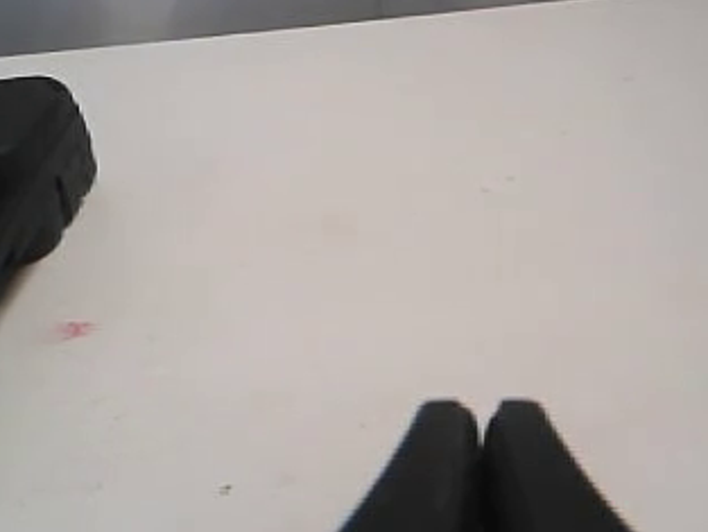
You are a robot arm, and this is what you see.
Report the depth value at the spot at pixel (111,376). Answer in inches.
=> 17.5 in
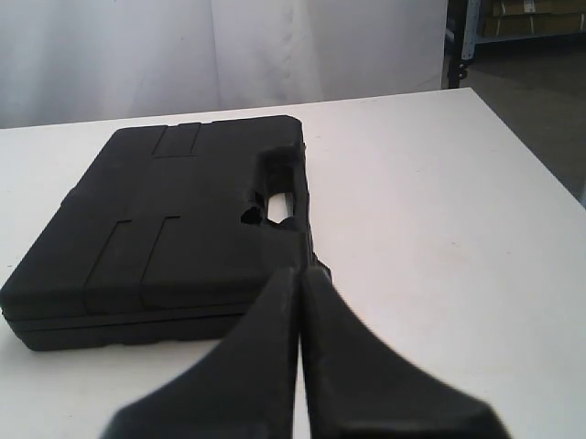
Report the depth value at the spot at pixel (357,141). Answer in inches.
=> 22.6 in
